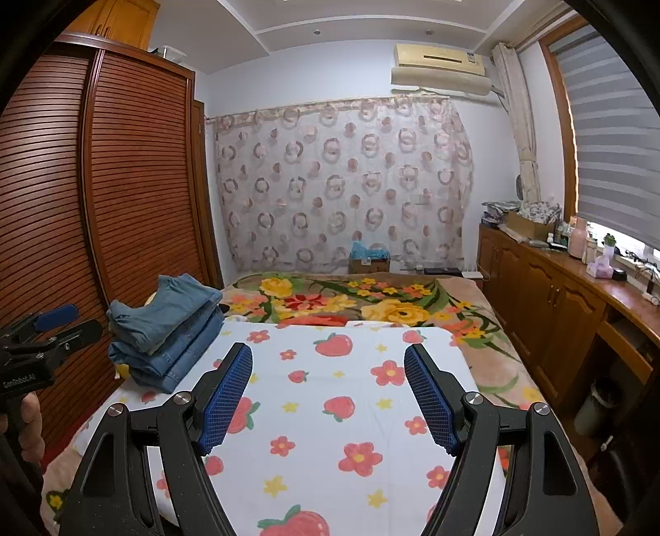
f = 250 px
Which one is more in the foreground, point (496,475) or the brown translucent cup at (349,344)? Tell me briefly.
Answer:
I can't find the brown translucent cup in this picture.
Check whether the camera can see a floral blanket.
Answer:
yes
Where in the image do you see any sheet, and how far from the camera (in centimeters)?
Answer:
(330,412), 37.9 centimeters
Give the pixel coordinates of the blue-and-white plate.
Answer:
I don't see the blue-and-white plate anywhere in the frame.
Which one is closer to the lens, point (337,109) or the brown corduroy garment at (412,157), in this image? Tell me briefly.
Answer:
I'd need a view that shows the brown corduroy garment, and this one doesn't.
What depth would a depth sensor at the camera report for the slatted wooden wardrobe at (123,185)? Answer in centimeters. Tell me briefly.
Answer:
The slatted wooden wardrobe at (123,185) has a depth from the camera of 77.2 centimeters.
